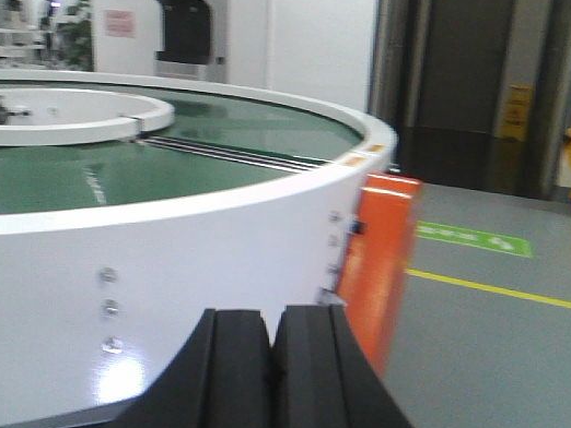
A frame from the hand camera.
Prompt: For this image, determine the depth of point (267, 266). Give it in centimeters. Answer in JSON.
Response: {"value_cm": 74}

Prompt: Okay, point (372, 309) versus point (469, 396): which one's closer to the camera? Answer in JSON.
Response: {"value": "point (372, 309)"}

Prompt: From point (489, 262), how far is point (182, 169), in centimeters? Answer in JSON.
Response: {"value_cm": 218}

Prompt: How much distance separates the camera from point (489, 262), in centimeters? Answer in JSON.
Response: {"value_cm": 275}

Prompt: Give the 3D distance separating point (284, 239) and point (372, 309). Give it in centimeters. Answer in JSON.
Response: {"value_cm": 22}

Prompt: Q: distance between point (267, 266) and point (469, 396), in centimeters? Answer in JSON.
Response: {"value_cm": 126}

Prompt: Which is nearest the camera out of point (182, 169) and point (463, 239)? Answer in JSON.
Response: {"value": "point (182, 169)"}

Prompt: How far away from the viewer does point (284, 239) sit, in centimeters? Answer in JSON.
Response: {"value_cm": 75}

